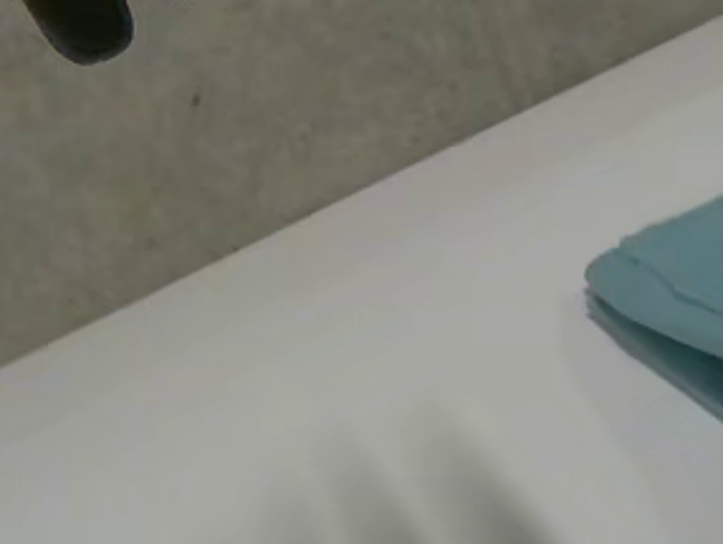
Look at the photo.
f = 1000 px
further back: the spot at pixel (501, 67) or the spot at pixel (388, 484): The spot at pixel (501, 67)
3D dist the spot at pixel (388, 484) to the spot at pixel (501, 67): 420 millimeters
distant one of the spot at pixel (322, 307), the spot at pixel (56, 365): The spot at pixel (56, 365)
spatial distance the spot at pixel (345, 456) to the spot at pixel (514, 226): 178 millimeters
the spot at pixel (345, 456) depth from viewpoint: 372 millimeters
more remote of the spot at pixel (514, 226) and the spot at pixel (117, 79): The spot at pixel (117, 79)
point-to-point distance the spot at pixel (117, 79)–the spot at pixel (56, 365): 179 millimeters
